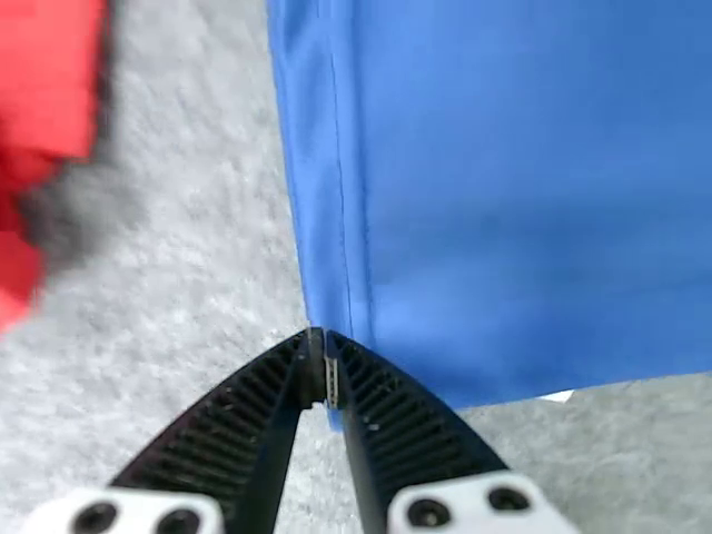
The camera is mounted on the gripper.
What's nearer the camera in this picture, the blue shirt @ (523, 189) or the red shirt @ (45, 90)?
the red shirt
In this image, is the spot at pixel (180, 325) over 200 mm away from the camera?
no
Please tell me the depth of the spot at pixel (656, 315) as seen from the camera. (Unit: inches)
6.2 in
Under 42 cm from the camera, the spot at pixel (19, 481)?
yes
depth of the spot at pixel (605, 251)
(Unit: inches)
5.9 in
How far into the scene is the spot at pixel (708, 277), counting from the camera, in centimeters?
15.2 cm
